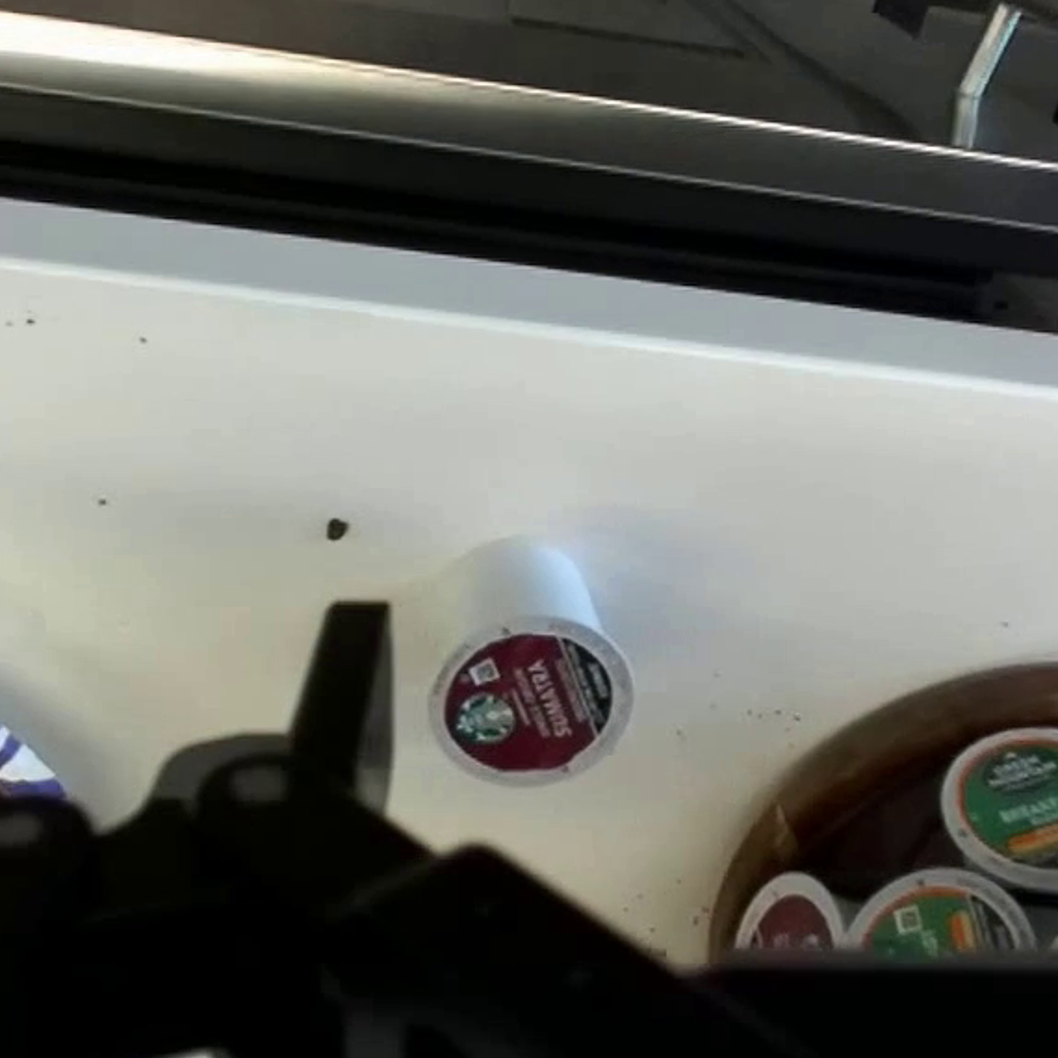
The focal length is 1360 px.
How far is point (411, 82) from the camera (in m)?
0.34
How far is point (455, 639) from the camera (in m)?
0.32
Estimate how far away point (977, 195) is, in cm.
36.6
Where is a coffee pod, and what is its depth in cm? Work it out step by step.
Pixel: (533, 696)
Edges: (458, 561), (570, 775)
Apparent span = √((570 − 458)² + (775 − 561)²) = 242 px
Physical span ≈ 6.0 cm
Depth = focal length × physical span / apparent span = 1360 × 6.0 / 242 = 33.7 cm
